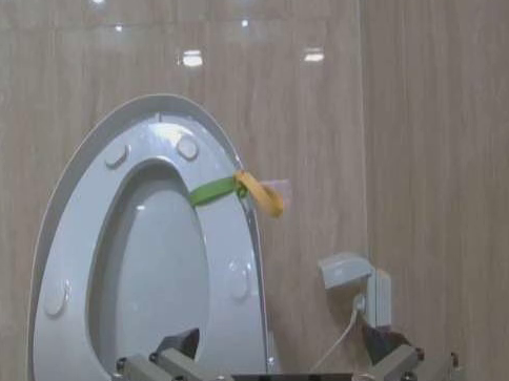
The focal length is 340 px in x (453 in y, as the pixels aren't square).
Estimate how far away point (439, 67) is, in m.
0.56
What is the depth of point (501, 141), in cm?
42.6
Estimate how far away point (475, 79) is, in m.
0.47
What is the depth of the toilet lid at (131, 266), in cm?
56.5
